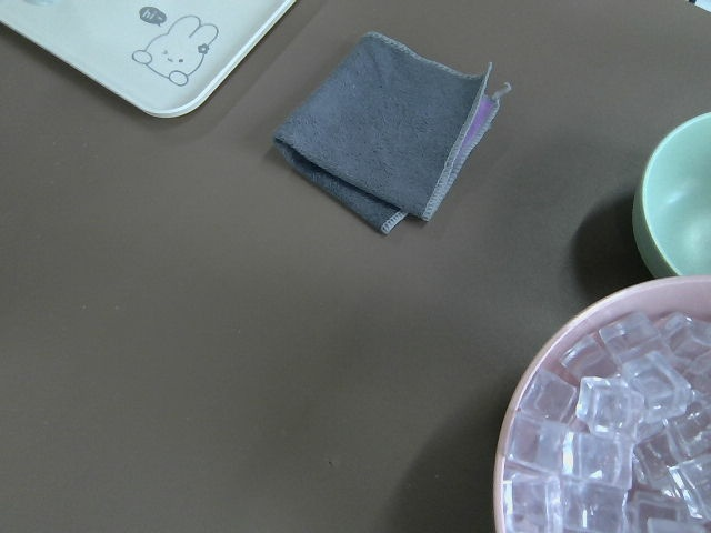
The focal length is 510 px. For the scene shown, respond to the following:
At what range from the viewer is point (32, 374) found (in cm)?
34.0

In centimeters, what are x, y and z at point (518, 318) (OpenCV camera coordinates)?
(10.3, 3.4, 32.9)

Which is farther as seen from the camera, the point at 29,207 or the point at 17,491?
the point at 29,207

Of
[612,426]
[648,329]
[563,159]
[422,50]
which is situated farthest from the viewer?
[422,50]

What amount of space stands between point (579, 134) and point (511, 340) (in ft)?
0.53

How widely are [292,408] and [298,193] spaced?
15.0 centimetres

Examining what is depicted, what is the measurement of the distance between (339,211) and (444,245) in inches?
3.07

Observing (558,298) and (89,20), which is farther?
(89,20)

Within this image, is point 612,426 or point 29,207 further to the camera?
point 29,207

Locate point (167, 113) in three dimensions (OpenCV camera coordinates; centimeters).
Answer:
(-14.6, -11.6, 39.5)

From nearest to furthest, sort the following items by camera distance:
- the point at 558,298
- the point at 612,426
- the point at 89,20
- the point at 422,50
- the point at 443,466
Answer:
the point at 612,426
the point at 443,466
the point at 558,298
the point at 422,50
the point at 89,20

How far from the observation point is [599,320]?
24.6cm

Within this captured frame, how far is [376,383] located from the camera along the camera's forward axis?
12.66 inches

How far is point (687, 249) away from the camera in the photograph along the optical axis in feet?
1.06

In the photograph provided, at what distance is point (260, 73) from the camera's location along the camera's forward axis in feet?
1.36

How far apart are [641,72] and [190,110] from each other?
0.34 metres

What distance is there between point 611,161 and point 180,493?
0.36 meters

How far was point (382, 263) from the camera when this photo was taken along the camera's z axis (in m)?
0.35

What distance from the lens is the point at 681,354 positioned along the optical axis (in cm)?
25.4

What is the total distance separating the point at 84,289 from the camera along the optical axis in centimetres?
35.8

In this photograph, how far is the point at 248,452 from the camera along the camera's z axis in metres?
0.31

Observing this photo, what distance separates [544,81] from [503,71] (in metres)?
0.03

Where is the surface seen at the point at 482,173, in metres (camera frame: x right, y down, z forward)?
(0.090, -0.065, 0.367)
